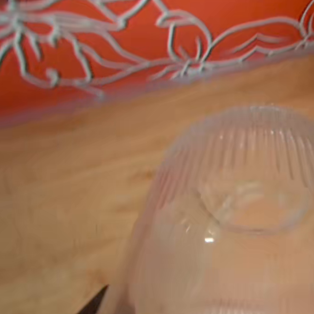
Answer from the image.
Query: Compare pixel (x=7, y=28) with pixel (x=304, y=40): which one is closer to the camera?
Result: pixel (x=7, y=28)
Query: From where this photo was taken, how far away is pixel (x=3, y=128) (cm)?
Result: 55.7
Query: Where along the depth axis is pixel (x=86, y=192), counting from the camera (cm)?
Result: 49.3
